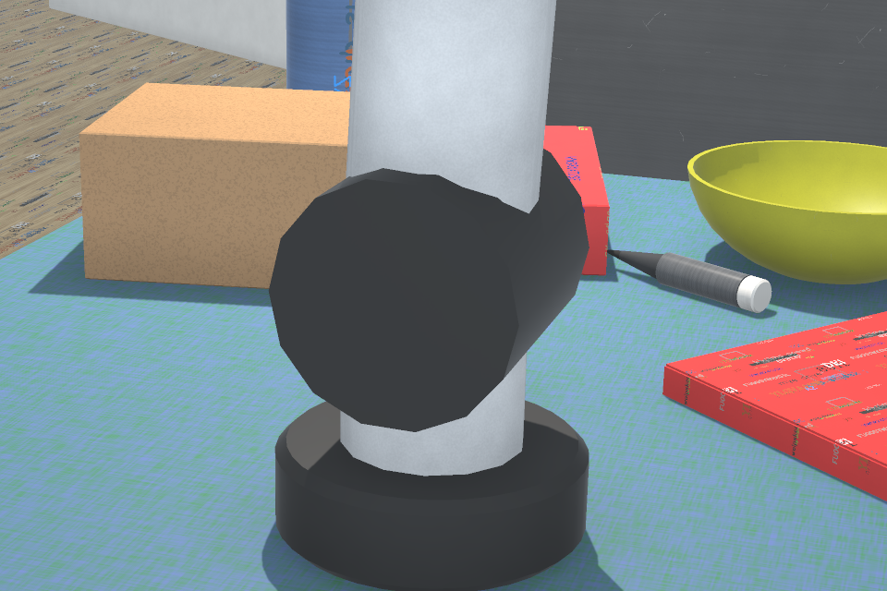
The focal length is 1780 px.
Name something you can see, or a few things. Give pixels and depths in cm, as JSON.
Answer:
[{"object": "marker", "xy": [701, 279], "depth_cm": 91.3}]

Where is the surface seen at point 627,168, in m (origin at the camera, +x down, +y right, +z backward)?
(-0.098, 0.142, -1.368)

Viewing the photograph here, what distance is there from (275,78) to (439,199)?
4269 millimetres

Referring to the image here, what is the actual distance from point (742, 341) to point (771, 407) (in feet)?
0.404

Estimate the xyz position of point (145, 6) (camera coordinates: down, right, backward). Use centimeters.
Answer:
(-87.1, -89.9, -536.1)

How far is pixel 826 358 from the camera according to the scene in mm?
797

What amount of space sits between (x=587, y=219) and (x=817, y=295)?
0.127 m

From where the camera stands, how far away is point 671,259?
3.050 ft

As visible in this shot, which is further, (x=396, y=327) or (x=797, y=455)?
(x=797, y=455)

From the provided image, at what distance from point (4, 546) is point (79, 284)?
0.301m

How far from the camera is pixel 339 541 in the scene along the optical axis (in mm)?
607

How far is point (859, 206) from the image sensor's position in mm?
1028

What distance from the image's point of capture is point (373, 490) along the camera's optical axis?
0.602 meters

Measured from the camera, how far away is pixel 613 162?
1370mm

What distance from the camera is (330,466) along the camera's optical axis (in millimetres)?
621

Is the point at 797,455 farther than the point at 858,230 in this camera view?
No

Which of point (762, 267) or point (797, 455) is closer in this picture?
point (797, 455)

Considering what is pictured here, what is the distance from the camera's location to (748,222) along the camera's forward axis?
91.9 centimetres
